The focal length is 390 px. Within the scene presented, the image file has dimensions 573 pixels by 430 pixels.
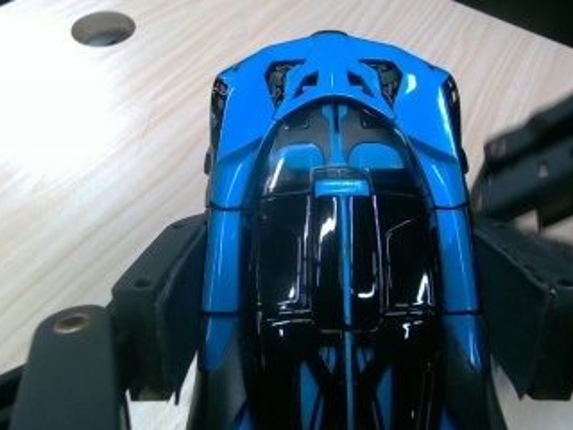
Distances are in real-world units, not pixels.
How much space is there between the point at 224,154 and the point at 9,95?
0.262 meters

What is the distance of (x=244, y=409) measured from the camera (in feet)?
0.241

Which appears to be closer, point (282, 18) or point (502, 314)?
point (502, 314)

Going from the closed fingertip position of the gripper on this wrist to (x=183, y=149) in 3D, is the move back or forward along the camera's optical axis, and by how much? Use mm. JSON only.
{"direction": "forward", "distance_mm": 146}

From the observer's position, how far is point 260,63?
0.318ft

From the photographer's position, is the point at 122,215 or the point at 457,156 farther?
the point at 122,215

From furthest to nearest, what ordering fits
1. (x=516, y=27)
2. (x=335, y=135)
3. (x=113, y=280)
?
(x=516, y=27) → (x=113, y=280) → (x=335, y=135)

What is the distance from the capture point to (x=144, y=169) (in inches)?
9.72

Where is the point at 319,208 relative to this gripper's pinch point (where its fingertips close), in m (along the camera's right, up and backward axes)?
(-0.007, 0.008, 0.034)

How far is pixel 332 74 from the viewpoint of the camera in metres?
0.093

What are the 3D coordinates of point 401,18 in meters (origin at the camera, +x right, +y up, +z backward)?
(0.110, 0.186, -0.364)

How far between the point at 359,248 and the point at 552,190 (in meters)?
0.093

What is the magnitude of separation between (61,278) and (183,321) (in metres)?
0.164

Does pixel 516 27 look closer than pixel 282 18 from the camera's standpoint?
No

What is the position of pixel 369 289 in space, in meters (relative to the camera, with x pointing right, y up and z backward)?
(0.016, -0.014, -0.074)

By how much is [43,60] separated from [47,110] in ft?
0.179

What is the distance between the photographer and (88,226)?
0.222m

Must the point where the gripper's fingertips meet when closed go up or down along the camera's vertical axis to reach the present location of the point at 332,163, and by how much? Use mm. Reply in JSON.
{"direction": "up", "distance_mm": 18}

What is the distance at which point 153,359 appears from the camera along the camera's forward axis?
0.220 ft

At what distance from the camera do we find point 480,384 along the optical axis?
72mm

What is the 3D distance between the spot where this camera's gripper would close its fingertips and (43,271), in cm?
17.1

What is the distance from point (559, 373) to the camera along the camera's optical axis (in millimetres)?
65

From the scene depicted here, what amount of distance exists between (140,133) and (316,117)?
20.4 cm

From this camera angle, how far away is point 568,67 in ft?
1.133

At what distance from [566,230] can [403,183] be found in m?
0.229

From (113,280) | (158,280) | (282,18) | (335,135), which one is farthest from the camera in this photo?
(282,18)

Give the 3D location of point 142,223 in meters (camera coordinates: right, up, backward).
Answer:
(-0.083, -0.005, -0.226)
